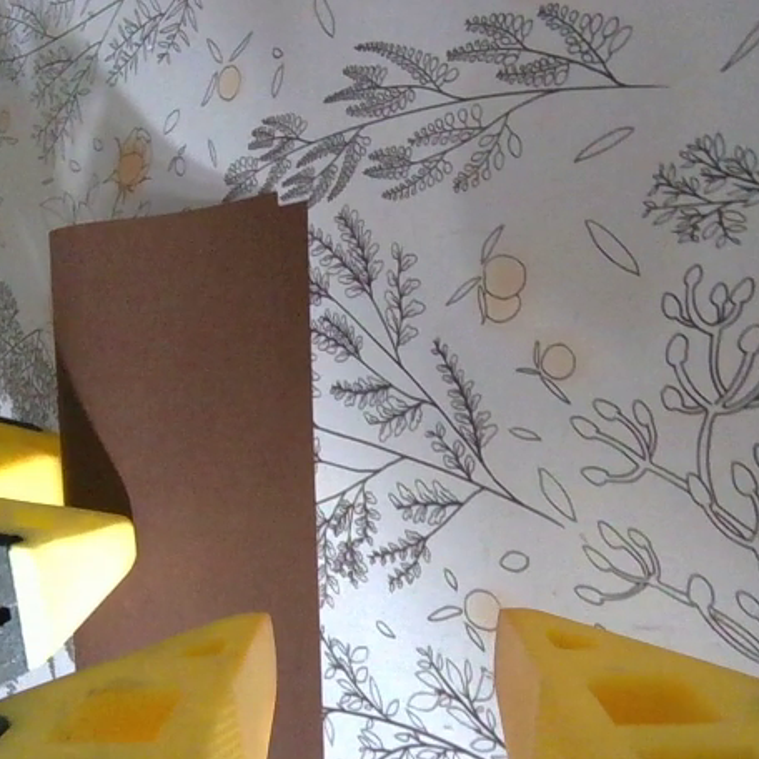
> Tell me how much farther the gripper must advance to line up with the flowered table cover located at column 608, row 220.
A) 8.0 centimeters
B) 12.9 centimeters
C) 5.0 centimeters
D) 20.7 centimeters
C)
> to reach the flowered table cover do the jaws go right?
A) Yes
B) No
A)
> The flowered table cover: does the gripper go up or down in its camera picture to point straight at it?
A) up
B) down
A)
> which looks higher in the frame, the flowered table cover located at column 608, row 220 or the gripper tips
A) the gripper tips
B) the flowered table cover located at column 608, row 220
B)
